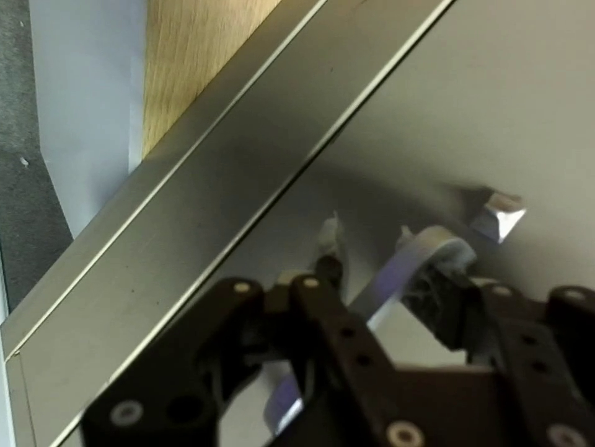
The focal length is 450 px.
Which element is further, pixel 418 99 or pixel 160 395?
pixel 418 99

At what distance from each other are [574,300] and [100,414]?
0.112 metres

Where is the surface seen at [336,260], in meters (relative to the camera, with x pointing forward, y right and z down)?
(0.153, 0.013, 0.012)

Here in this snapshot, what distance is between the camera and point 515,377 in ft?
0.277

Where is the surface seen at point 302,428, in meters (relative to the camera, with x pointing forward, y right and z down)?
(0.081, 0.001, 0.036)

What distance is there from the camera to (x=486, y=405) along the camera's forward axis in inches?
3.39

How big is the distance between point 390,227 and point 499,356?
0.118 meters

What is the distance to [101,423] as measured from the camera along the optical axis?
0.244 feet

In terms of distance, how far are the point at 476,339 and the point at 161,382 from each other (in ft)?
0.213

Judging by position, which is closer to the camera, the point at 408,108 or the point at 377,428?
the point at 377,428

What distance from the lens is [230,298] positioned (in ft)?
0.378

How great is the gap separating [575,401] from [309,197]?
169 mm

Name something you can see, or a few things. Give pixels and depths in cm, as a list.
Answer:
- handle (393, 275): 14.4 cm

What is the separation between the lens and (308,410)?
85 mm

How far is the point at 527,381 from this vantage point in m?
0.083

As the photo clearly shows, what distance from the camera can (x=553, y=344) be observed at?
93mm

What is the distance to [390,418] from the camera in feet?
0.236

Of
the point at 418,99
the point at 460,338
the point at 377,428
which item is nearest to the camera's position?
the point at 377,428
